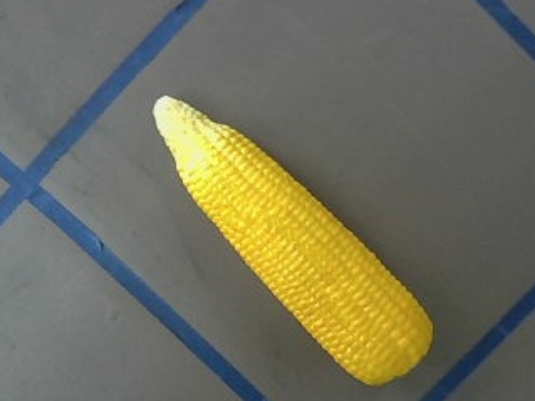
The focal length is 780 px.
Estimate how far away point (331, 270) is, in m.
0.37
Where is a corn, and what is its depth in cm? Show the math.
Location: (314, 264)
Edge pixels: (158, 100), (410, 366)
Apparent size = sqrt((410 - 158)**2 + (366 - 100)**2) = 366 px
Physical size ~ 18.1 cm
Depth = focal length * physical size / apparent size = 780 * 18.1 / 366 = 38.6 cm
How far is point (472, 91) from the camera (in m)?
0.41
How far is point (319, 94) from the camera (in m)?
0.41
